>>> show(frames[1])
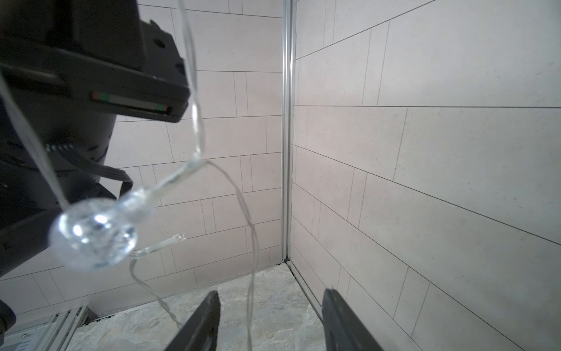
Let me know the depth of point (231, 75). Maybe 59.1 cm.
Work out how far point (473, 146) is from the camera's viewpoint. Its depth is about 23.5 cm.
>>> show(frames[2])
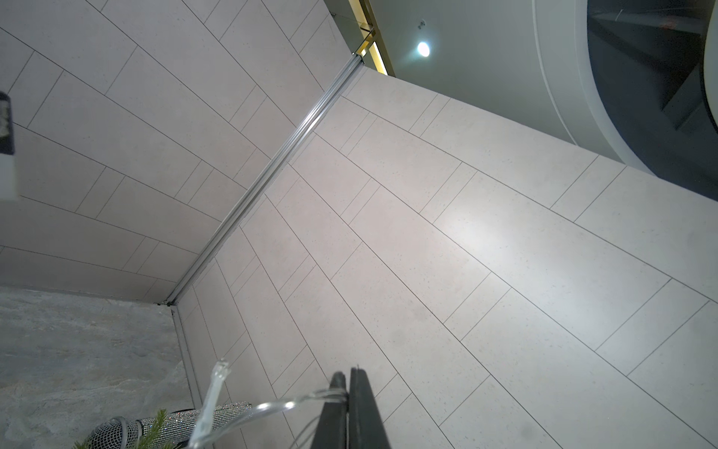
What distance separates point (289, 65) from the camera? Its depth is about 67.7 cm.
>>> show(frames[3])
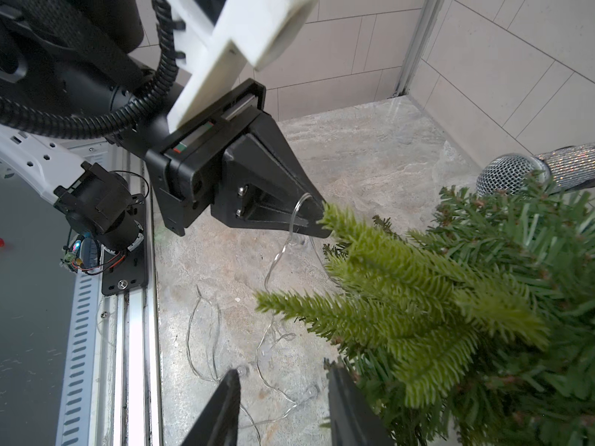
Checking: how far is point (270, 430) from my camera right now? I'd say 31.7 cm.
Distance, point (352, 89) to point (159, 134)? Best guess: 73.1 cm.
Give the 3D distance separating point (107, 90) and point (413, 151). It comes to 64.4 cm.
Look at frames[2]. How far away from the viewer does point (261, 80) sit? Its depth is about 65.9 cm.
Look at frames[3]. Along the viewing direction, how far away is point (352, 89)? Its depth is about 76.7 cm.
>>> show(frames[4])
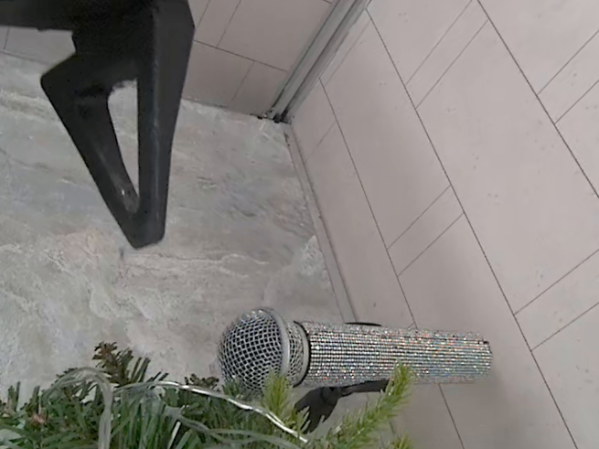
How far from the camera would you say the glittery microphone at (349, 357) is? I'd estimate 39.1 cm.
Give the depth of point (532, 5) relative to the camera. It's about 60.3 cm away.
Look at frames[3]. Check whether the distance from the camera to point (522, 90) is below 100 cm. Yes
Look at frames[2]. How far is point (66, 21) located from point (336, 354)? Somewhere around 74.6 cm.
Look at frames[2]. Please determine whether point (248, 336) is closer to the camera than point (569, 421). No
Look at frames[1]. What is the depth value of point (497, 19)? I'd estimate 20.2 cm.
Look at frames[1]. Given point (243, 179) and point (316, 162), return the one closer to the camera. Closer: point (316, 162)
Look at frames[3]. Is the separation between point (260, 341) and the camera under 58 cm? Yes
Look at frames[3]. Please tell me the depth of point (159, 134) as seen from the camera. It's 15.6 cm away.
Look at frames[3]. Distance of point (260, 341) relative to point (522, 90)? Around 65.3 cm, point to point.
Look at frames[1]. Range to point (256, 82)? Looks like 62.1 cm.
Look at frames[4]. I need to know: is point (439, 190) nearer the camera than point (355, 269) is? Yes
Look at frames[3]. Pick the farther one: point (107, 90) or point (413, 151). Point (413, 151) is the farther one.
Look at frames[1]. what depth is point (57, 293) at Its depth is about 63.4 cm.
